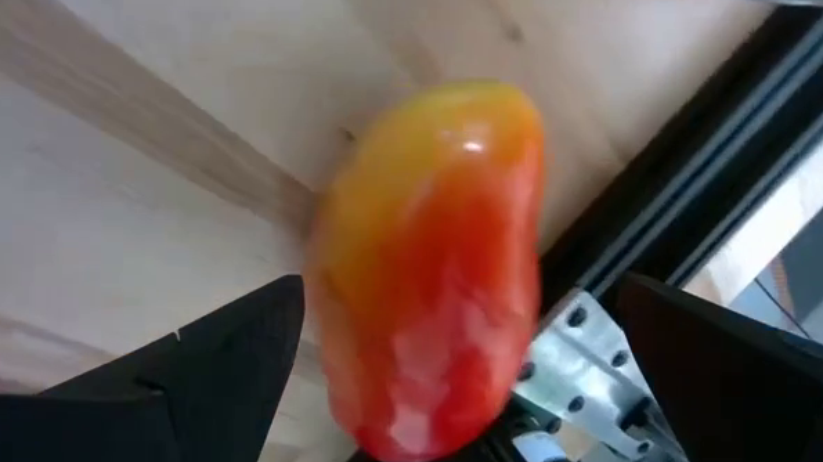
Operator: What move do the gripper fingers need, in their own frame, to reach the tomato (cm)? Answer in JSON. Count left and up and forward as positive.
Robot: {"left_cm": 1.3, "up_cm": 1.6, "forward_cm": -0.9}
